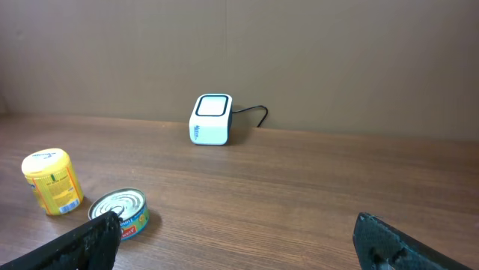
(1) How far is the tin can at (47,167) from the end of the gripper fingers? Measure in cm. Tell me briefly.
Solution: 35.8 centimeters.
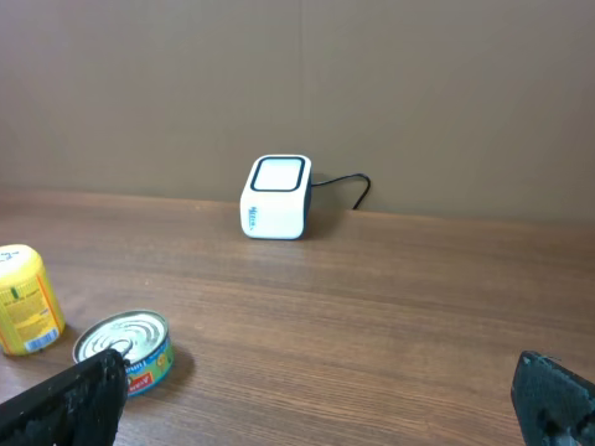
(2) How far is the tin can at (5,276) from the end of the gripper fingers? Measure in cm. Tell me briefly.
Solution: 35.8 centimeters.
